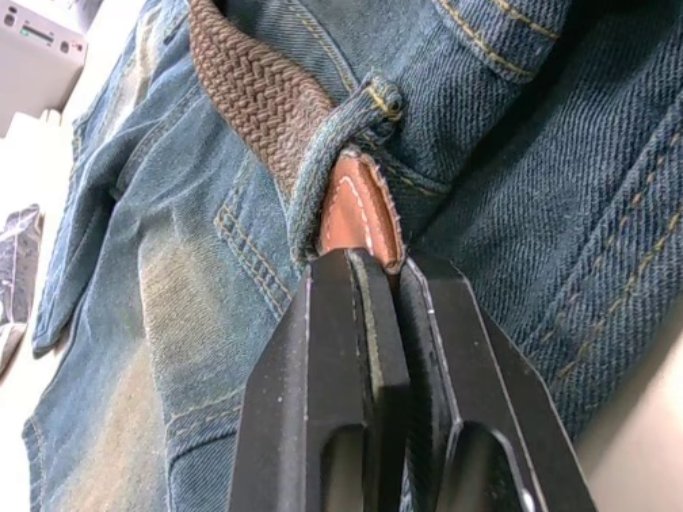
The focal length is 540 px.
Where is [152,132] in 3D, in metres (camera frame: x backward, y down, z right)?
(-0.284, -0.066, -0.101)

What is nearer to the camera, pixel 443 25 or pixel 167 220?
pixel 443 25

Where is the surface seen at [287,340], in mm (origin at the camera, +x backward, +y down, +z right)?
(-69, 11, -7)

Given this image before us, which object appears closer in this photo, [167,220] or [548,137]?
[548,137]

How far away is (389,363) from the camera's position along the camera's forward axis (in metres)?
0.065

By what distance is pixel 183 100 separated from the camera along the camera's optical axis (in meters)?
0.276

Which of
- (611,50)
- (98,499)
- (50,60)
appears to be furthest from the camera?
(50,60)

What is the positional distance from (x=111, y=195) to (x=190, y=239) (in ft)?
0.357

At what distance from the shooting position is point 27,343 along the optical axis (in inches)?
18.30

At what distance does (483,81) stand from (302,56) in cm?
7.8

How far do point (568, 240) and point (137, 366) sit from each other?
0.661ft

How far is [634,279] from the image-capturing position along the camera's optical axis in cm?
8.5

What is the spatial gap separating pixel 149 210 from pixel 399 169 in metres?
0.179

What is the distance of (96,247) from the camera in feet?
1.026

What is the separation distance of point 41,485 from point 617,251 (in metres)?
0.314

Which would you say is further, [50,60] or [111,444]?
[50,60]

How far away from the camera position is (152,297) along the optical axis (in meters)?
0.230

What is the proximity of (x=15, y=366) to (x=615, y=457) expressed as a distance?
52.5cm

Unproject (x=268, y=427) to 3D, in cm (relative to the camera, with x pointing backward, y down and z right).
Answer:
(-5.9, 1.9, -0.8)

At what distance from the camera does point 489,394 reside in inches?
2.40

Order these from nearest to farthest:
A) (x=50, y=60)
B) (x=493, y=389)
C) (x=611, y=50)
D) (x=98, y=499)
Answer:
1. (x=493, y=389)
2. (x=611, y=50)
3. (x=98, y=499)
4. (x=50, y=60)

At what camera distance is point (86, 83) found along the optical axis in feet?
2.158

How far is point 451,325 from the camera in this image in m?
0.069
